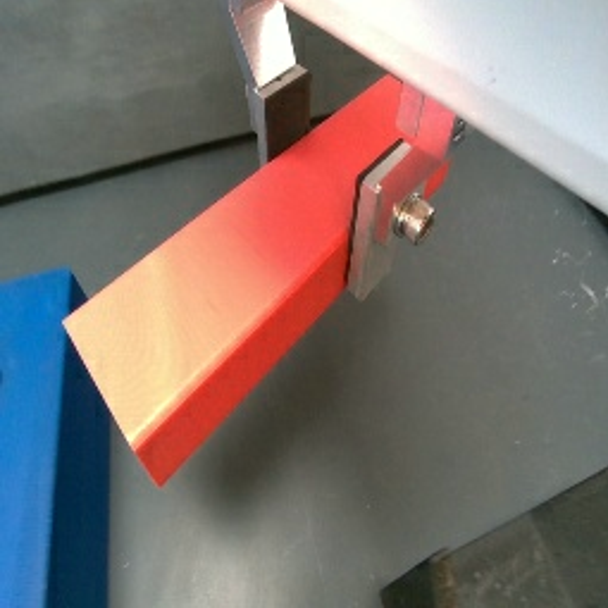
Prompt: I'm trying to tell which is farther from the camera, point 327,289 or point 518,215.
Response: Point 518,215

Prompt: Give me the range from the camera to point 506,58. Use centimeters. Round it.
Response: ~6 cm

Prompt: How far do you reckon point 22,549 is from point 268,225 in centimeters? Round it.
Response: ~12 cm

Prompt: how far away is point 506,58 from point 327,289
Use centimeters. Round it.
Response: ~8 cm

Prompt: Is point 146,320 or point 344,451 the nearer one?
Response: Point 146,320

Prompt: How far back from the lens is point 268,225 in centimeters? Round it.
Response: ~13 cm

